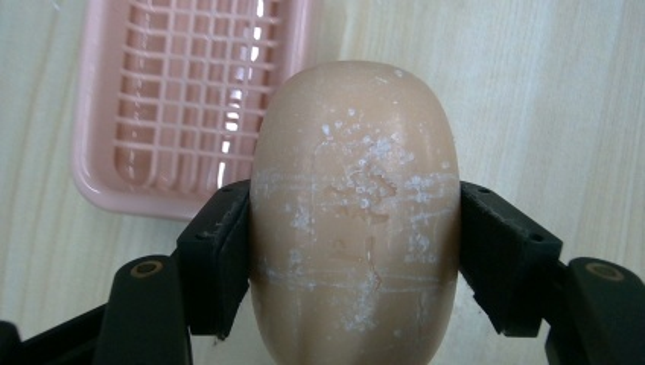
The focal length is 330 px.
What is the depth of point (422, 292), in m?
0.08
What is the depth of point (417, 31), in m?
0.15
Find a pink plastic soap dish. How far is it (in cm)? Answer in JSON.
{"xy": [189, 60], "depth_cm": 14.2}
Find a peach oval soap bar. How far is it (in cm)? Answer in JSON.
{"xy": [355, 178], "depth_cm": 7.4}
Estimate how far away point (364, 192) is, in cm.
7.4
